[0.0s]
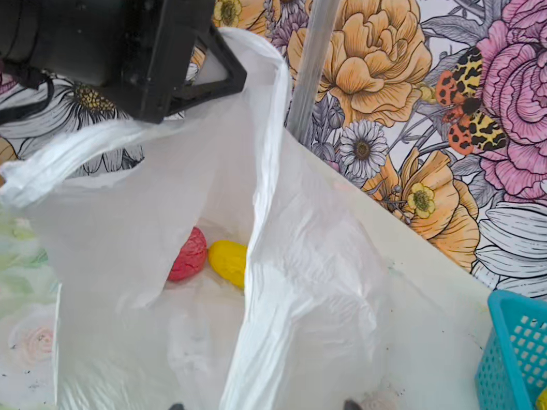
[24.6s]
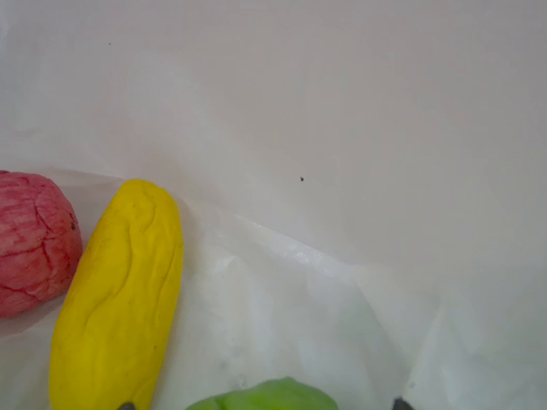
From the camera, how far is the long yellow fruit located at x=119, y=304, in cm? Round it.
About 15 centimetres.
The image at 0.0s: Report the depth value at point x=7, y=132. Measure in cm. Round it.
About 55 centimetres.
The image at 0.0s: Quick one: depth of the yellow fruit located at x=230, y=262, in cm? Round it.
About 46 centimetres.
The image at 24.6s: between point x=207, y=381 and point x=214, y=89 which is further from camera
Point x=214, y=89.
